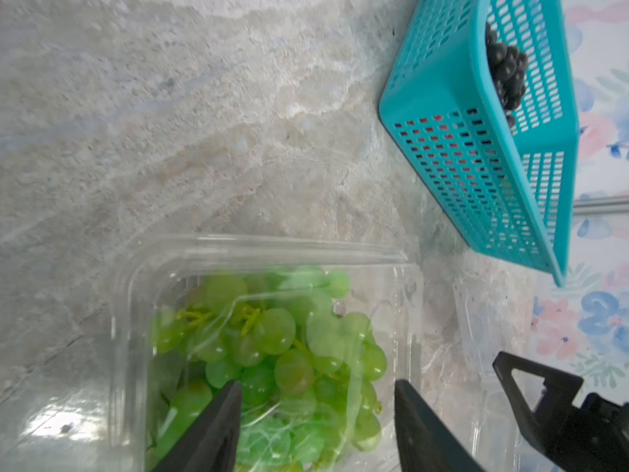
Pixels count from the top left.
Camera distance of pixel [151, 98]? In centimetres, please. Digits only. 14.3
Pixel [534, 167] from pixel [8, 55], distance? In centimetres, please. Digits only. 56.2
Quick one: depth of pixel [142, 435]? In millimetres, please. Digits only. 130
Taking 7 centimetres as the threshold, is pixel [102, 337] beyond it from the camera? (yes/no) Yes.
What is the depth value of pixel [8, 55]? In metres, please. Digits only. 0.112
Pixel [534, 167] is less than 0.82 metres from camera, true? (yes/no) Yes.
